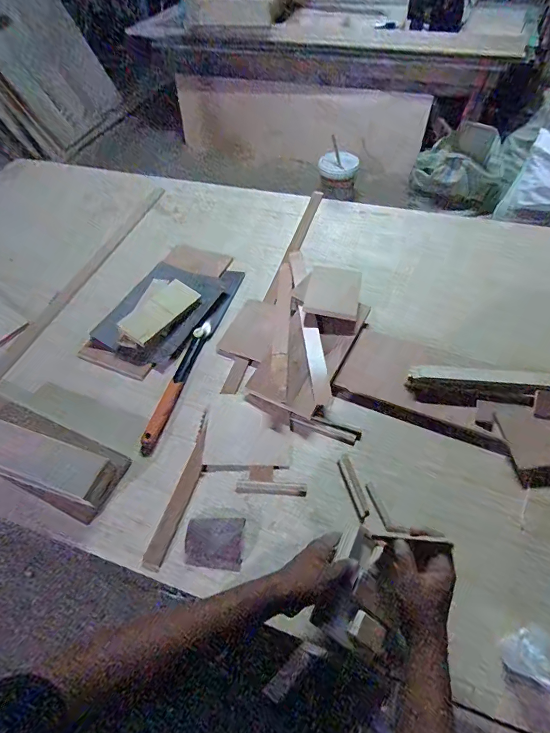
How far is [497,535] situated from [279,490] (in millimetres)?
387

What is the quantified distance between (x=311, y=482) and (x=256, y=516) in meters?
0.123

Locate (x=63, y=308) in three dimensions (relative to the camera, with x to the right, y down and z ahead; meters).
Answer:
(-0.573, -0.156, 1.025)

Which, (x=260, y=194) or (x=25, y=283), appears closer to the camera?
(x=25, y=283)

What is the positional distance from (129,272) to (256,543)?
3.097 feet

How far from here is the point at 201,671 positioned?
1.360ft

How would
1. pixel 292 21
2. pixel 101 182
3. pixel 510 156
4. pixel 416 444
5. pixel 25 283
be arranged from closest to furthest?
pixel 416 444 < pixel 25 283 < pixel 101 182 < pixel 510 156 < pixel 292 21

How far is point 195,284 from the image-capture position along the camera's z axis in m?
1.006

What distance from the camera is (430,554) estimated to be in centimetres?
50.3

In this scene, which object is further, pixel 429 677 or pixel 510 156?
pixel 510 156

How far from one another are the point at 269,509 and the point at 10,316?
90.1cm

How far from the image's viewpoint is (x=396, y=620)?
0.477 meters

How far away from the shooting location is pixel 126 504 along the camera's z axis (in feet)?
2.396

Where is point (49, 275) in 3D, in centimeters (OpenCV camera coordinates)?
(-62.6, -25.2, 105.1)

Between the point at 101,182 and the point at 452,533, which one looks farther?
the point at 101,182

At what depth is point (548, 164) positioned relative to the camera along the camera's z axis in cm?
159.5

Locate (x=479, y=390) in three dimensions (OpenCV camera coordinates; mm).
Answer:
(419, 49, 772)

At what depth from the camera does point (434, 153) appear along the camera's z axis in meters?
1.861

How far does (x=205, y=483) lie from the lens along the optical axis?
0.722 m

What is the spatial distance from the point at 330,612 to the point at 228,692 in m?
0.158

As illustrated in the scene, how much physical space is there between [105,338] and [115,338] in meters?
0.022

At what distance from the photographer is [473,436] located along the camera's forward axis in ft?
2.452

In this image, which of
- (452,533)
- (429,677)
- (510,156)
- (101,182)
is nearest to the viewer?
(429,677)
